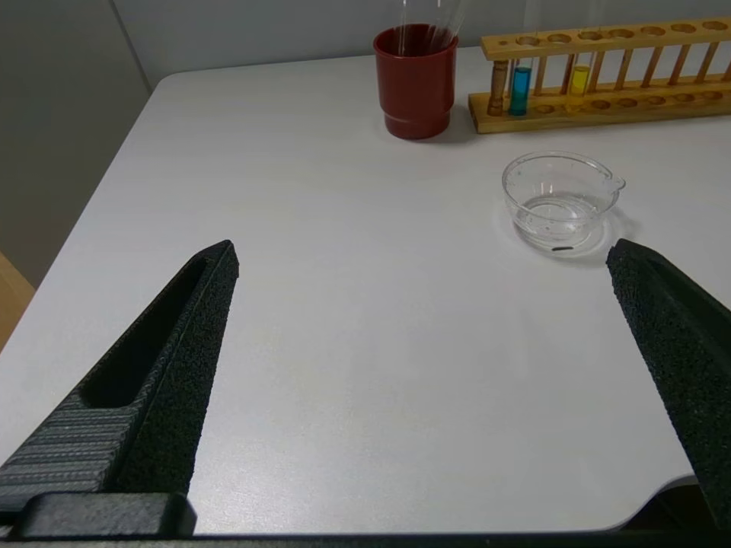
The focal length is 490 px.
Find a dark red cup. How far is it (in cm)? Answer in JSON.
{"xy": [417, 77], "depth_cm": 45.7}
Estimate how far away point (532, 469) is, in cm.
27.0
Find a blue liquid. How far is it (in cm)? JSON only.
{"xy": [522, 73], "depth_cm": 47.4}
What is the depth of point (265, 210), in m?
0.445
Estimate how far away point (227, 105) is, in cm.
58.0
